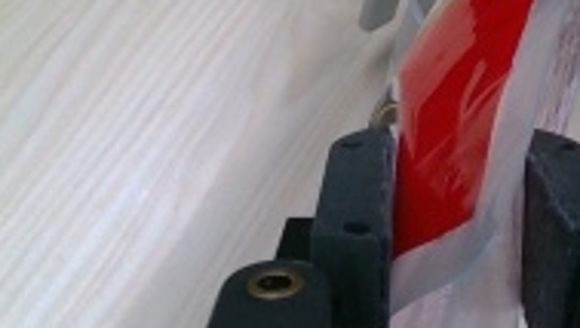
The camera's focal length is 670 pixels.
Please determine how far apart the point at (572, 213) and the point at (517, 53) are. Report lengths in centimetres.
Approximately 3.2 centimeters.
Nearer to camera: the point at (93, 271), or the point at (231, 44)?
The point at (93, 271).
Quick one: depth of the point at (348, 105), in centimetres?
Approximately 37.1 centimeters.
